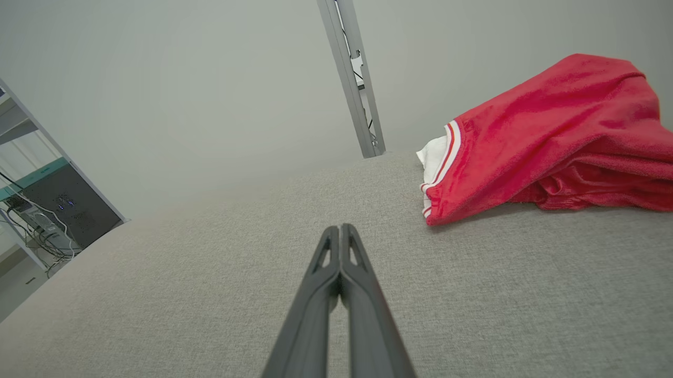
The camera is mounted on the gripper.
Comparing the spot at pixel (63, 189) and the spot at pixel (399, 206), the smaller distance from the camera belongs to the spot at pixel (399, 206).
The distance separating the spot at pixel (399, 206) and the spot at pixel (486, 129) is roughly 11.5 centimetres.
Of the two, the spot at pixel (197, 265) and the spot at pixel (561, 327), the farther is the spot at pixel (197, 265).
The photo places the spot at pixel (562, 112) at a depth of 22.6 centimetres.
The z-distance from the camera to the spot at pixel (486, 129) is 25.6 centimetres.
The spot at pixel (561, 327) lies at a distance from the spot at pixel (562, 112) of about 18.4 centimetres.
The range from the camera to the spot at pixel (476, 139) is 25.8 centimetres.
